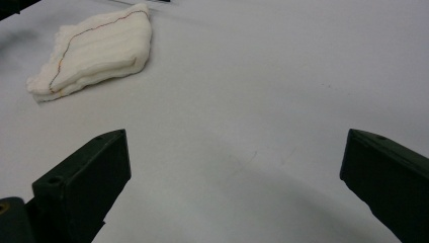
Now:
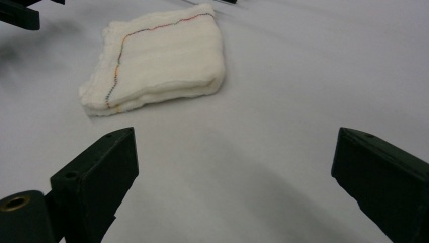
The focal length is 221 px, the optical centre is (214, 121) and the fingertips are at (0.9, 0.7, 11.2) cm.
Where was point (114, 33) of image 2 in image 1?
[63, 35]
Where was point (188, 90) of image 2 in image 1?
[117, 70]
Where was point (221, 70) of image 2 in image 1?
[142, 51]
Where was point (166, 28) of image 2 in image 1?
[106, 26]
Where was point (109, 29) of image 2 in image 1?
[59, 32]
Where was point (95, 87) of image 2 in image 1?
[41, 77]
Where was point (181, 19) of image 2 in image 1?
[119, 18]
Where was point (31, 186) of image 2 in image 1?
out of view
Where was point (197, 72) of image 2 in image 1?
[122, 54]
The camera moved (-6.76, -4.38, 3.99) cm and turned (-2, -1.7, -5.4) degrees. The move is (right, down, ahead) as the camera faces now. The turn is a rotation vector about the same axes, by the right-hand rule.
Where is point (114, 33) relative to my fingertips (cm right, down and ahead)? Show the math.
In image 1: (63, 35)
Lens distortion: small
With the camera's turn undone = (63, 35) rotated by (2, 1.7, 5.4) degrees = (79, 14)
Shift in x = 79 - 114 = -35 px
Pixels from centre = 79 - 214 = -135 px
Depth = (focal length × move right - pixels from centre × move ahead) / shift = (221 × (-6.76) - (-135) × 3.99) / (-35) = (-1493.96 - (-538.65)) / (-35) = -955.31 / (-35) = 27.3 cm
Right of the camera = (x - centre x) × depth / focal length = (114 - 214) × 27.3 / 221 = -12.4 cm
Down from the camera = (y - centre y) × depth / focal length = (33 - 121) × 27.3 / 221 = -10.9 cm
Offset = (right, down, depth) - fingertips = (-12.4, -10.9, 27.3) - (0.9, 0.7, 11.2) = (-13.3, -11.6, 16.1) cm
Is that point where the fingertips would close? no
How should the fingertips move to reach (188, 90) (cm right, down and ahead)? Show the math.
In image 1: (117, 70)
Lens distortion: small
With the camera's turn undone = (117, 70) rotated by (2, 1.7, 5.4) degrees = (129, 54)
Shift in x = 129 - 188 = -59 px
Pixels from centre = 129 - 214 = -85 px
Depth = (focal length × move right - pixels from centre × move ahead) / shift = (221 × (-6.76) - (-85) × 3.99) / (-59) = (-1493.96 - (-339.15)) / (-59) = -1154.81 / (-59) = 19.6 cm
Right of the camera = (x - centre x) × depth / focal length = (188 - 214) × 19.6 / 221 = -2.3 cm
Down from the camera = (y - centre y) × depth / focal length = (90 - 121) × 19.6 / 221 = -2.7 cm
Offset = (right, down, depth) - fingertips = (-2.3, -2.7, 19.6) - (0.9, 0.7, 11.2) = (-3.2, -3.4, 8.4) cm
Is that point where the fingertips would close? no
